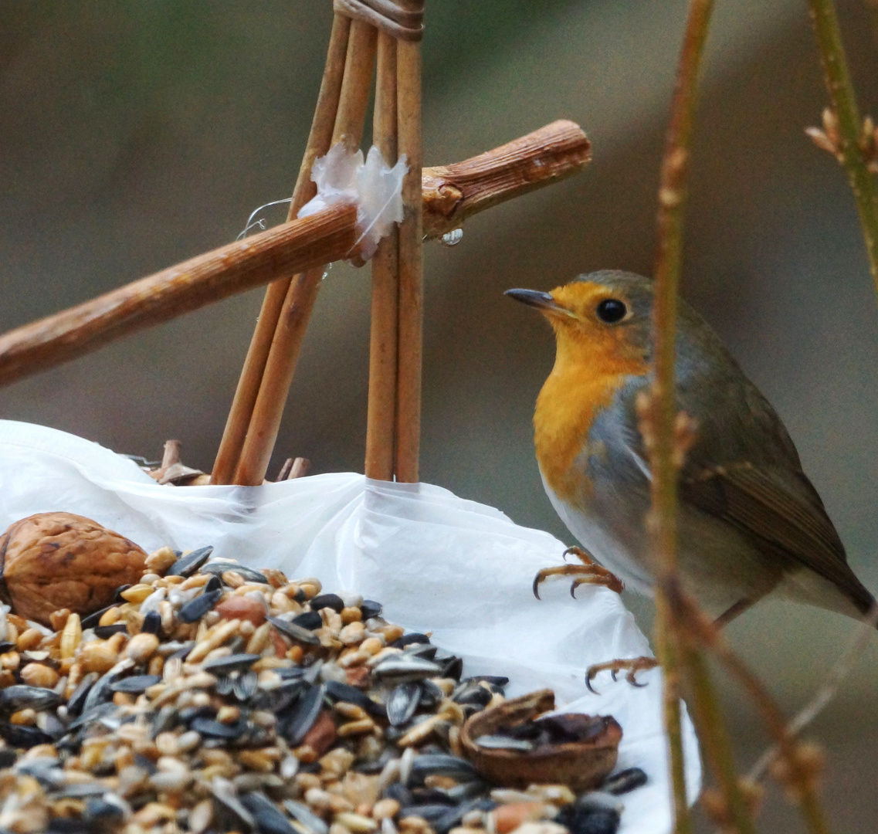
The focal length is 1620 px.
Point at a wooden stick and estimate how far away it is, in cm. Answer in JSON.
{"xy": [281, 284], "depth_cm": 43.6}
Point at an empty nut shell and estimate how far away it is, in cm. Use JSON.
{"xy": [543, 757], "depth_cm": 36.4}
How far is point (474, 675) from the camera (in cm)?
41.5
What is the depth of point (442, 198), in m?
0.429
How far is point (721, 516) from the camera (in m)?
0.468
